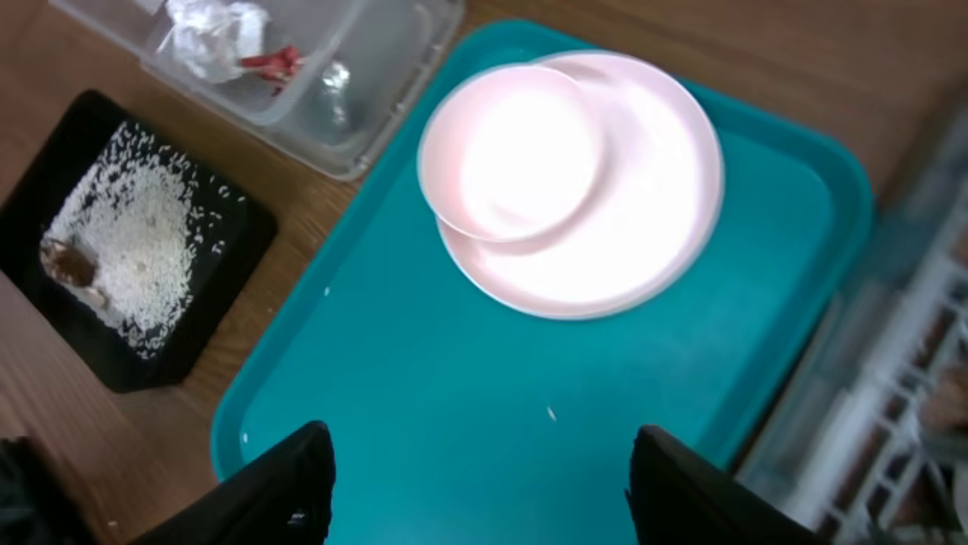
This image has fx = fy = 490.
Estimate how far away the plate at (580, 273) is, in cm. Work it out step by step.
True span ≈ 18.2 cm
Edge pixels: (523, 311), (670, 76)
Span in pixels = √((670 − 523)² + (311 − 76)²) = 277 px
Depth = focal length × true span ÷ span in pixels = 490 × 18.2 ÷ 277 = 32.2 cm
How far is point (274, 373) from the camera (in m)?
0.377
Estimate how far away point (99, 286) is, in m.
0.454
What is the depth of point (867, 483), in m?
0.244
